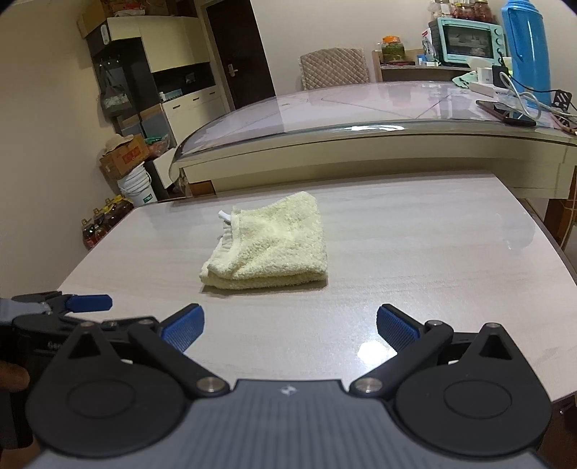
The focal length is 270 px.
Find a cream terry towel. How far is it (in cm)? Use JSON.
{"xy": [273, 245], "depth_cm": 29.9}
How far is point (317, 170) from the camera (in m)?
0.46
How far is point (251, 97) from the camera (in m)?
3.11
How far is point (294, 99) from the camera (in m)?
0.78
